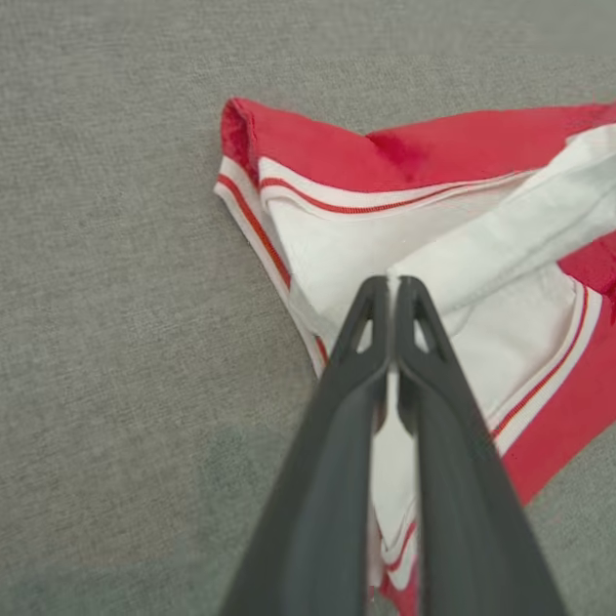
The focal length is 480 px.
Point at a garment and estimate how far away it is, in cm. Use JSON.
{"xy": [596, 225], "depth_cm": 15.2}
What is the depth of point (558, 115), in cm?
28.5
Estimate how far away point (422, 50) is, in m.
0.278
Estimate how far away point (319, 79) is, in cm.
24.5
